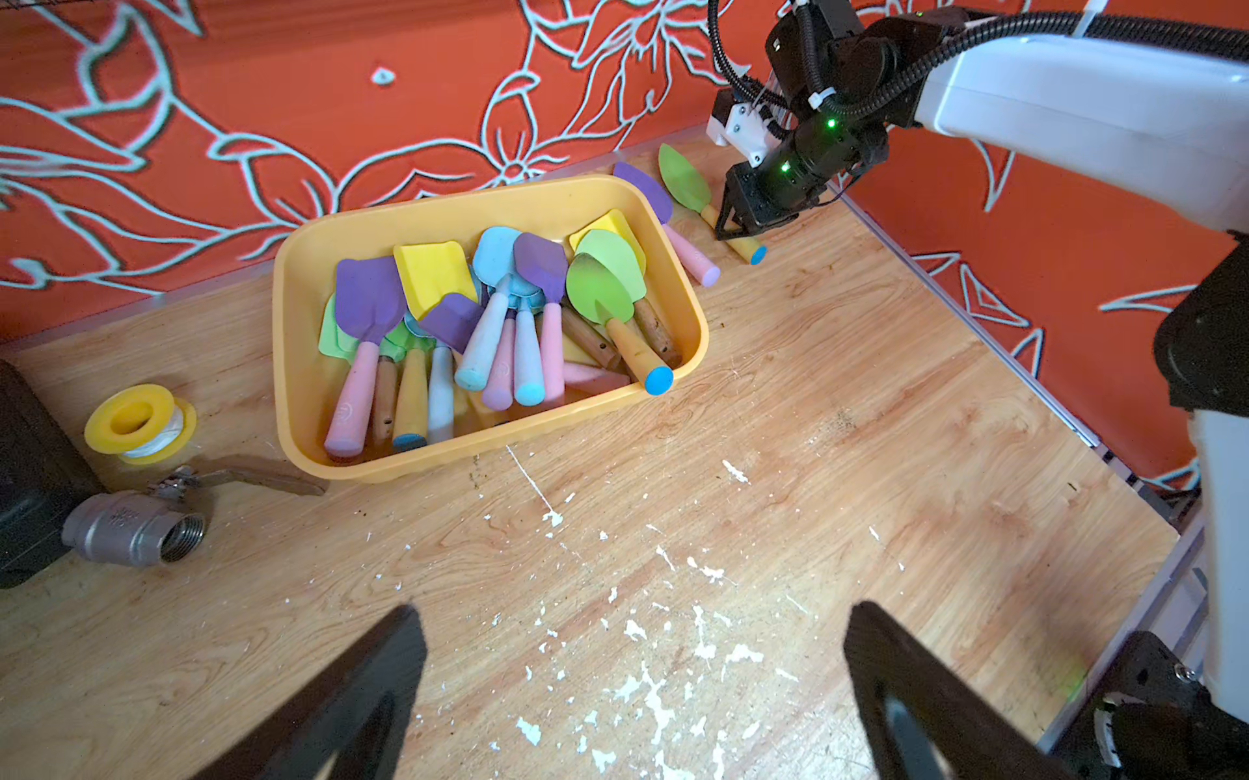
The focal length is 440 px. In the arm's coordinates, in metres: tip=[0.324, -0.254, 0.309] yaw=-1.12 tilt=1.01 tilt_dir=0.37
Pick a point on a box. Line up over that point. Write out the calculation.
Box: pixel (487, 195)
Going straight down, the gripper lands at: (583, 647)
Offset right in the picture ≈ -0.121 m
Offset up in the picture ≈ 0.371 m
Picture right, in the arm's axes = (cos(yaw), sin(yaw)) = (cos(-1.12), sin(-1.12)) = (0.436, -0.900)
Picture up, in the arm's axes = (-sin(yaw), cos(yaw)) = (0.900, 0.436)
Move = offset right × picture right + offset up × picture up = -0.121 × (0.436, -0.900) + 0.371 × (0.900, 0.436) = (0.281, 0.271) m
Target = tip + move = (0.324, -0.254) + (0.281, 0.271) = (0.605, 0.017) m
Distance to move = √(0.281² + 0.271²) = 0.390 m
Already lined up (within 0.02 m)? 0.390 ≥ 0.02, so no
